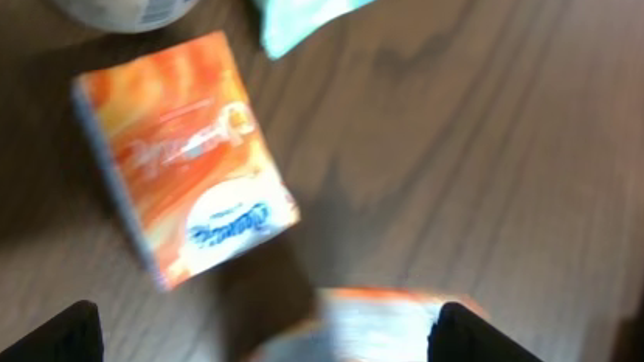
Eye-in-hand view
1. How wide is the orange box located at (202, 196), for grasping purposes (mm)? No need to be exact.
about 52 mm
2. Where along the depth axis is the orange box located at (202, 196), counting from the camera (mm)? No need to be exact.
about 162 mm
